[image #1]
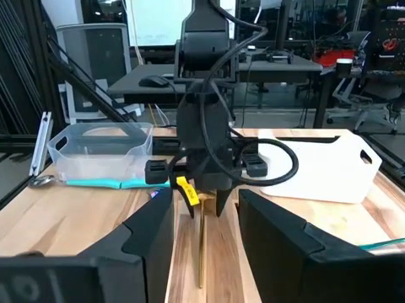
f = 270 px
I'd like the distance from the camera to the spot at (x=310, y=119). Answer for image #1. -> Approx. 320.2 cm
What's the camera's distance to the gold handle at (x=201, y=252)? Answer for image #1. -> Approx. 37.7 cm
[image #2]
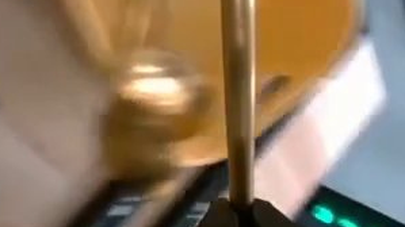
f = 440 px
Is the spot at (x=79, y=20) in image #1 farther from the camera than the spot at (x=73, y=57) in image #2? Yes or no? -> Yes
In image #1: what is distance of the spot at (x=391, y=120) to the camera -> Approx. 299.4 cm
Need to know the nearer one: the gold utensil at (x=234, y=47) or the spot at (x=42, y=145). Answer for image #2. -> The gold utensil at (x=234, y=47)
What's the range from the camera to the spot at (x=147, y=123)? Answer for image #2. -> Approx. 21.1 cm
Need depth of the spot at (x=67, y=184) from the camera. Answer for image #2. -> Approx. 25.8 cm
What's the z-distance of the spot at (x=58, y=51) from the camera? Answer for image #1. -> Approx. 57.8 cm
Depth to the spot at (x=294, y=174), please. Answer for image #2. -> Approx. 35.7 cm
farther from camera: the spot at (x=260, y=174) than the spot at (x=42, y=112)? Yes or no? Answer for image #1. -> No
